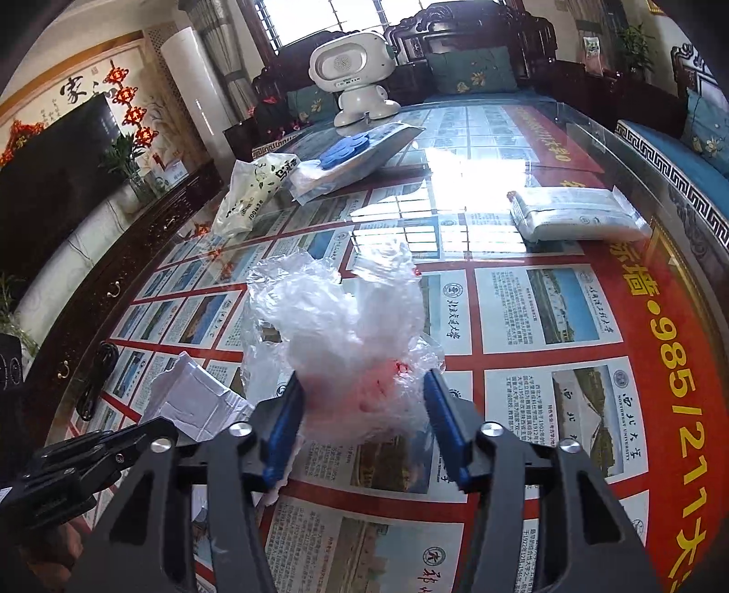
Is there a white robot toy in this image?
Yep.
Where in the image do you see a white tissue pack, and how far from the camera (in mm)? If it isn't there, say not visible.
(255, 196), 331 mm
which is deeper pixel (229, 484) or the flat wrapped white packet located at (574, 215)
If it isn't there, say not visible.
flat wrapped white packet located at (574, 215)
